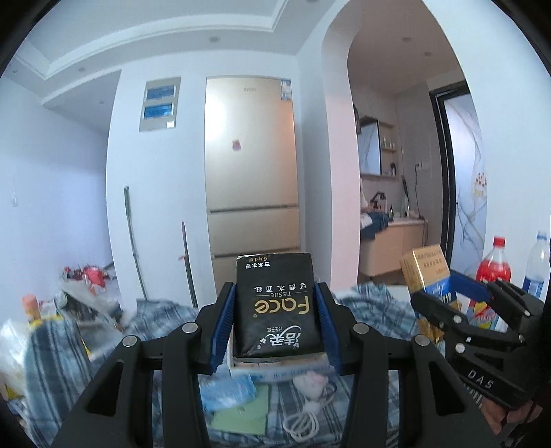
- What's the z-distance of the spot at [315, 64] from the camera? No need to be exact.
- Around 49 inches.
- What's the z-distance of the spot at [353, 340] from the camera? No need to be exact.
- Around 3 inches.
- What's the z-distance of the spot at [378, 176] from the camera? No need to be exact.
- Around 74 inches.
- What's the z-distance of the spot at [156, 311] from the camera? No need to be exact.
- Around 16 inches.
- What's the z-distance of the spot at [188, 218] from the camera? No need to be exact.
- Around 61 inches.
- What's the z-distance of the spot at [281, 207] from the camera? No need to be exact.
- Around 47 inches.
